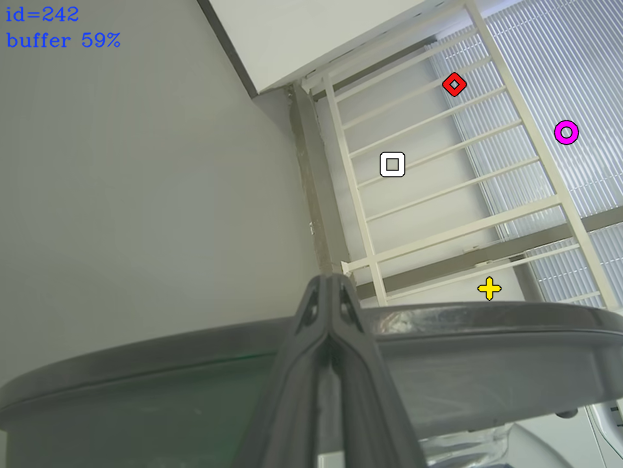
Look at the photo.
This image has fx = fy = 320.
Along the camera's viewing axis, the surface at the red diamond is 1.28 metres out.
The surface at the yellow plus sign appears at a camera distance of 1.14 metres.
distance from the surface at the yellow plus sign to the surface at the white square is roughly 0.64 metres
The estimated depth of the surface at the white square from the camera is 1.35 metres.
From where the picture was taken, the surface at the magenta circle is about 1.10 metres away.
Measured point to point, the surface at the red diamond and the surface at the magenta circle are 0.48 metres apart.
